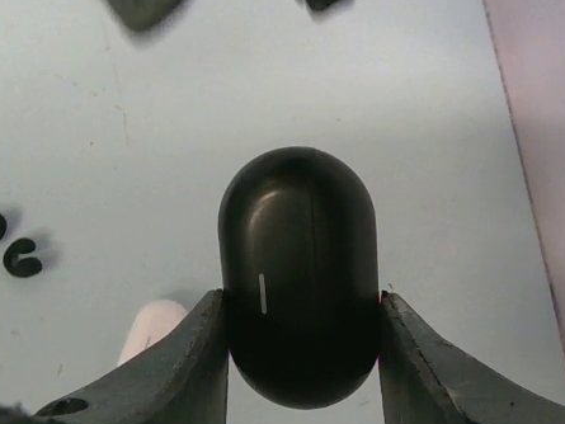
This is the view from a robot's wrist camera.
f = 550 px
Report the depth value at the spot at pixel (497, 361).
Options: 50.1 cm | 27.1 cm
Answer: 50.1 cm
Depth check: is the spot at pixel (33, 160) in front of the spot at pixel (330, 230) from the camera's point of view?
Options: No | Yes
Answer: No
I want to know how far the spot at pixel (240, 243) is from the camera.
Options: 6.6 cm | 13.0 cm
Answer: 13.0 cm
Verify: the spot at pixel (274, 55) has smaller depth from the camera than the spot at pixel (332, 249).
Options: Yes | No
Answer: No
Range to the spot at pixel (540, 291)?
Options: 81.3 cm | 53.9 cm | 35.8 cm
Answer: 53.9 cm
